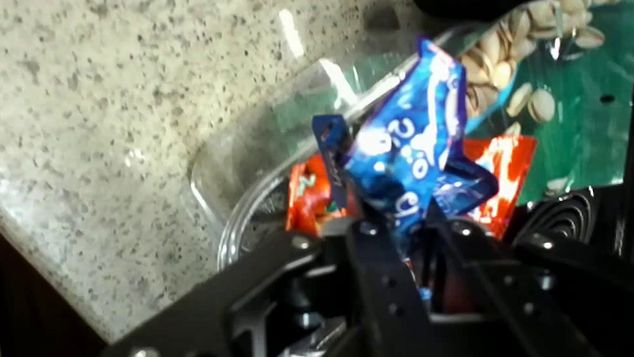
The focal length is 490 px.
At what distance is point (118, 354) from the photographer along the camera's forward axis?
84mm

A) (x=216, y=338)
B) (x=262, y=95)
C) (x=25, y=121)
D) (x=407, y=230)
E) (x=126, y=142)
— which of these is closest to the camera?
(x=216, y=338)

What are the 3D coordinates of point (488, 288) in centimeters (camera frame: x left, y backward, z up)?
(-3.4, -9.8, -2.2)

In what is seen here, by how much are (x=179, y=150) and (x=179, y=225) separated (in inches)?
1.85

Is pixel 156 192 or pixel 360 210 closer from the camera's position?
pixel 360 210

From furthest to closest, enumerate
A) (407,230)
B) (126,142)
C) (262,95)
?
(262,95) > (126,142) > (407,230)

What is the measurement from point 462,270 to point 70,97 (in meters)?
0.19

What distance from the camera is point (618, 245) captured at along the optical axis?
52.2cm

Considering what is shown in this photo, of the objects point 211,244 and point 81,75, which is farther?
point 211,244

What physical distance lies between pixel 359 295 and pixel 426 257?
0.05 metres

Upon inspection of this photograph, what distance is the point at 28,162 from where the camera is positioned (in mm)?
221

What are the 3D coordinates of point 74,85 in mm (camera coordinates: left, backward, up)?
(112, -219, 43)

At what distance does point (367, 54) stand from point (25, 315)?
0.33 meters

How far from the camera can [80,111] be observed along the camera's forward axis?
226 millimetres

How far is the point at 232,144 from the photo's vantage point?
0.921 feet

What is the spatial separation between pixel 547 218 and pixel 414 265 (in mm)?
342

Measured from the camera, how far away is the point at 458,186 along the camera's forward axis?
6.64 inches

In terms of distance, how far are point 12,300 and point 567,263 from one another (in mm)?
428

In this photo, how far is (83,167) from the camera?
236 mm

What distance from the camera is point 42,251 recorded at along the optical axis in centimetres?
24.1

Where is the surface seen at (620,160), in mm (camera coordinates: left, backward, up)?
(-171, -279, 10)

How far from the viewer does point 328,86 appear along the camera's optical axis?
0.941 ft
